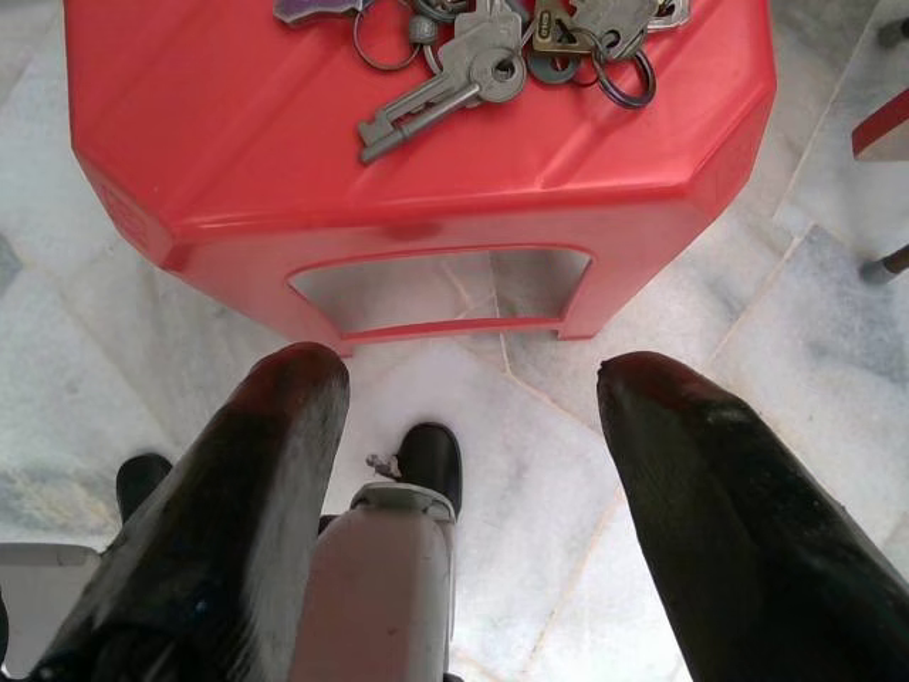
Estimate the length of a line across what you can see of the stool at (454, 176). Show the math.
Real size ≈ 25.3 cm
Edge pixels: (87, 176), (747, 176)
Size in the image = 747 - 87 = 660 px
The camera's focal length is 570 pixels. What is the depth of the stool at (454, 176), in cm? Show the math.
Distance from the camera = focal length * real size / size in the image = 570 * 25.3 / 660 = 21.9 cm
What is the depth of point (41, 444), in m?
0.654
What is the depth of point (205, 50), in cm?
20.8
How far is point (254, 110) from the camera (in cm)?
20.6
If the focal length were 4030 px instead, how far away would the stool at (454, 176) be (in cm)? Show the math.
Distance from the camera = focal length * real size / size in the image = 4030 * 25.3 / 660 = 154.5 cm
